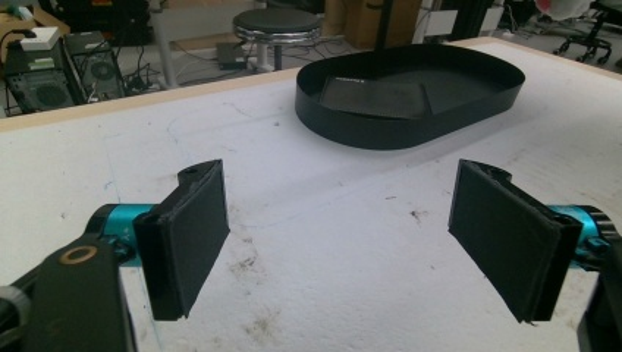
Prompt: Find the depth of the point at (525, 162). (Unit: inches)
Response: Close to 11.1 in.

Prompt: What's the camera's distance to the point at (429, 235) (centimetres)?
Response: Looks like 20.8 cm.

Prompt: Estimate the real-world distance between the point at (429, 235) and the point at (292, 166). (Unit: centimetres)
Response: About 11.5 cm, straight-line.

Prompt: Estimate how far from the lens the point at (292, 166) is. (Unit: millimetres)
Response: Somewhere near 258 mm.

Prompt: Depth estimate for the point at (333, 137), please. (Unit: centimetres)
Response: I'd say 28.6 cm.

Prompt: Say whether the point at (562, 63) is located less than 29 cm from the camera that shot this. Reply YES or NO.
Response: NO.

